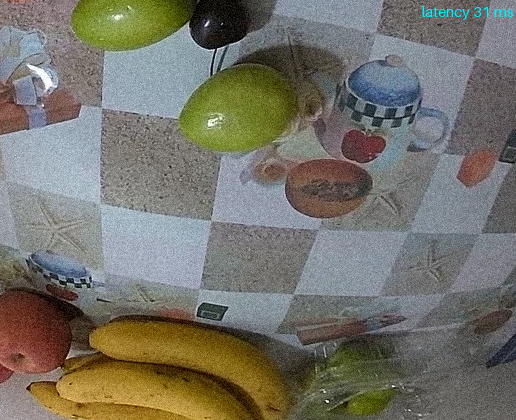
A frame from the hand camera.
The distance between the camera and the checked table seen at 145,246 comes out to 245 mm.
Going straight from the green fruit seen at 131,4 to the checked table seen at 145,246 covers 157 mm.
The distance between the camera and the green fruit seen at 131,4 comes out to 128 mm.
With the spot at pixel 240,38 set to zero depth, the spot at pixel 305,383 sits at 171 mm.
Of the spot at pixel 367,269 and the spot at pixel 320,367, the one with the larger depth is the spot at pixel 320,367.
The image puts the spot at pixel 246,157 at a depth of 213 mm.
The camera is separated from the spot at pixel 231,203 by 229 mm.
